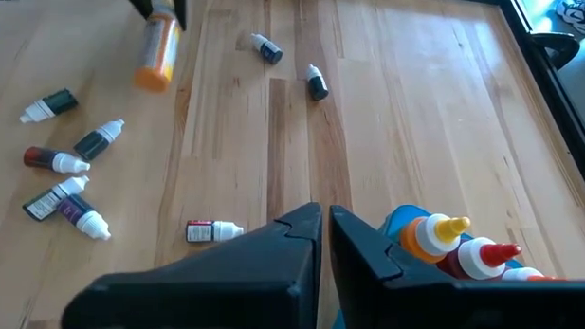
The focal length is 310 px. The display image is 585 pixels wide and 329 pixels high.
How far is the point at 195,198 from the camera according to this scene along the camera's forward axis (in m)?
0.295

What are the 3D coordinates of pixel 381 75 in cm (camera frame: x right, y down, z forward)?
(12.0, -11.9, 40.9)

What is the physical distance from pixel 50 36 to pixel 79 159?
6.81 inches

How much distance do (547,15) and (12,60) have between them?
770 mm

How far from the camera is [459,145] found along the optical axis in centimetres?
37.9

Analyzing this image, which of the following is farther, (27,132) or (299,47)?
(299,47)

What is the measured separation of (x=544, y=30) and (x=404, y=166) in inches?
14.68

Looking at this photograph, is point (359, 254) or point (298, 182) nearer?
point (359, 254)

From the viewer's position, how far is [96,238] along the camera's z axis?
26.6 cm

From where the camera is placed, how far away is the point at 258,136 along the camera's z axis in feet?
1.107

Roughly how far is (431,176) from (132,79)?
35.5 cm

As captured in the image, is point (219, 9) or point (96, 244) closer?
point (96, 244)

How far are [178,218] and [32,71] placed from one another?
0.743ft

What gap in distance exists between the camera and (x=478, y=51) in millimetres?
467

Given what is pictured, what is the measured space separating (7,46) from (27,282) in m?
0.254

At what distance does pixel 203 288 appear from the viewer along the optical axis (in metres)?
0.035

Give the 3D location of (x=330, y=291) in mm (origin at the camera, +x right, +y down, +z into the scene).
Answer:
(35, 115, 279)

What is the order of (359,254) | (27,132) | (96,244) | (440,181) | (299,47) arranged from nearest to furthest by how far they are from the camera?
(359,254), (96,244), (27,132), (440,181), (299,47)

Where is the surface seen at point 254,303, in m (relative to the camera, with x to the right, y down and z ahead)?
(-0.004, 0.016, 0.035)

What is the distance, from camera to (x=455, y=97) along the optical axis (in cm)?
41.4

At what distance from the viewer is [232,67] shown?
372 mm

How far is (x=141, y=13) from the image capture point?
333 mm

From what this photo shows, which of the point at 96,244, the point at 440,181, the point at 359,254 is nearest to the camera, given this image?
the point at 359,254
